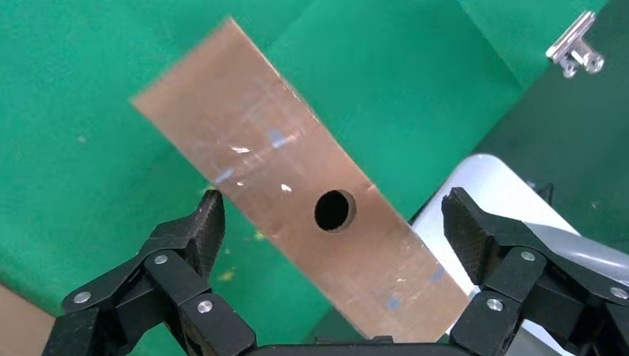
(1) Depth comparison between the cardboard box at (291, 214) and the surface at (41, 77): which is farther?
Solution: the surface at (41, 77)
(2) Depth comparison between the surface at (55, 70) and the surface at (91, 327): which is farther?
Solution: the surface at (55, 70)
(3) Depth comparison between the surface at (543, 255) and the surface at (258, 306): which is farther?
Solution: the surface at (258, 306)
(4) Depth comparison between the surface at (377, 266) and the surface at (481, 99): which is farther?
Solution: the surface at (481, 99)
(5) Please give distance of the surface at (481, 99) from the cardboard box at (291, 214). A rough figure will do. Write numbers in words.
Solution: three hundred ninety-two millimetres
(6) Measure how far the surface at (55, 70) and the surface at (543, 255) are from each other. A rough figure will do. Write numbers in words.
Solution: four hundred forty-two millimetres
